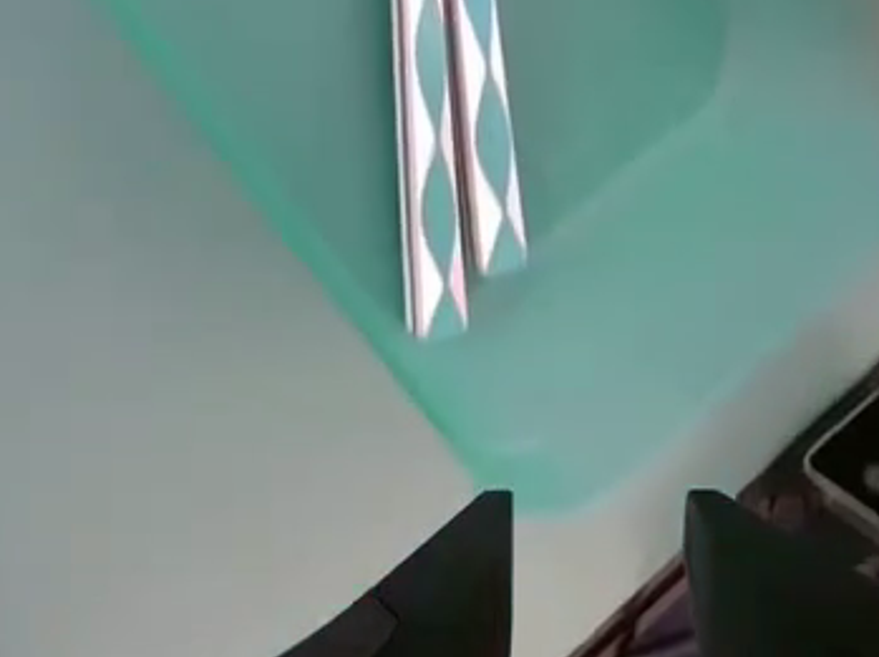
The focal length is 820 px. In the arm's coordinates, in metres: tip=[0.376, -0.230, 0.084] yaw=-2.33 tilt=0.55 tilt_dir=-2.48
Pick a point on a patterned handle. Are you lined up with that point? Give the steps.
Patterned handle: at (431, 237)
Going straight down, the gripper lands at: (341, 313)
Offset right in the image ≈ 0.017 m
Offset up in the image ≈ 0.018 m
Image right, in the arm's axes = (cos(yaw), sin(yaw)) = (cos(-2.33), sin(-2.33)) = (-0.688, -0.725)
Image up, in the arm's axes = (-sin(yaw), cos(yaw)) = (0.725, -0.688)
Move = offset right × image right + offset up × image up = 0.017 × (-0.688, -0.725) + 0.018 × (0.725, -0.688) = (0.001, -0.025) m
New position = tip + move = (0.376, -0.230) + (0.001, -0.025) = (0.377, -0.255) m
Length of the move = √(0.001² + (-0.025)²) = 0.025 m
Lined up (within 0.02 m)? 0.025 ≥ 0.02, so no
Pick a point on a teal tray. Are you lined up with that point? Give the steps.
Teal tray: at (741, 144)
Going straight down, the gripper lands at: (341, 313)
Offset right in the image ≈ 0.113 m
Offset up in the image ≈ 0.030 m
Image right, in the arm's axes = (cos(yaw), sin(yaw)) = (cos(-2.33), sin(-2.33)) = (-0.688, -0.725)
Image up, in the arm's axes = (-sin(yaw), cos(yaw)) = (0.725, -0.688)
Move = offset right × image right + offset up × image up = 0.113 × (-0.688, -0.725) + 0.030 × (0.725, -0.688) = (-0.056, -0.103) m
New position = tip + move = (0.376, -0.230) + (-0.056, -0.103) = (0.320, -0.333) m
Length of the move = √((-0.056)² + (-0.103)²) = 0.117 m
Lined up (within 0.02 m)? 0.117 ≥ 0.02, so no
